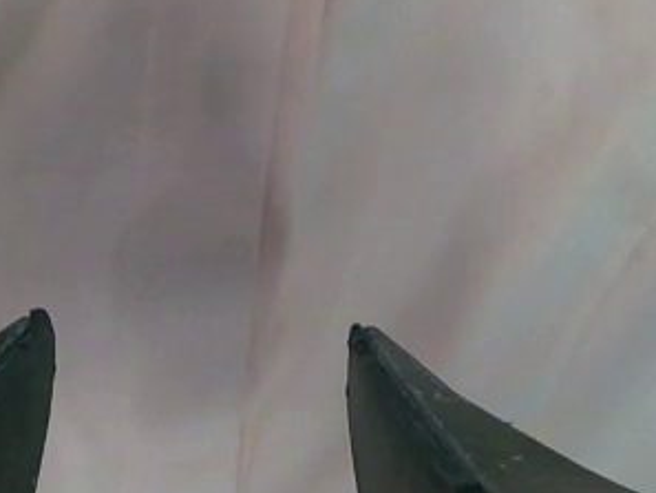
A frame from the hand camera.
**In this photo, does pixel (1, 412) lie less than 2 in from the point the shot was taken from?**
No

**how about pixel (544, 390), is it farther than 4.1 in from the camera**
Yes

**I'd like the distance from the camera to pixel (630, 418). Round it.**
Approximately 9 in

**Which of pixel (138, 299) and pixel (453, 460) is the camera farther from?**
Pixel (138, 299)

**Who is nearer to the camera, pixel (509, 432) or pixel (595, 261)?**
Pixel (509, 432)

